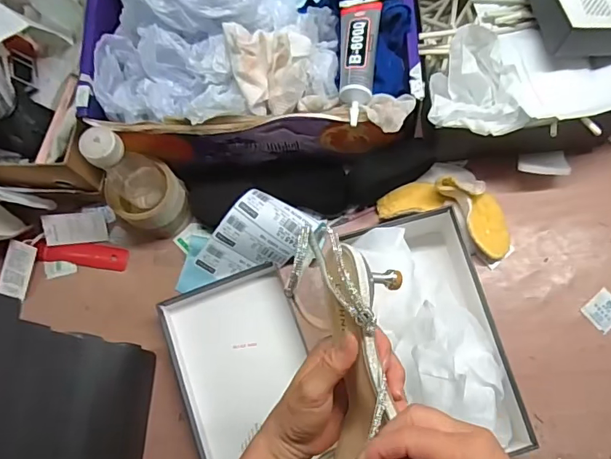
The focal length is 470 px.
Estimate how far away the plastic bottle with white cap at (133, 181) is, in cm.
58.4
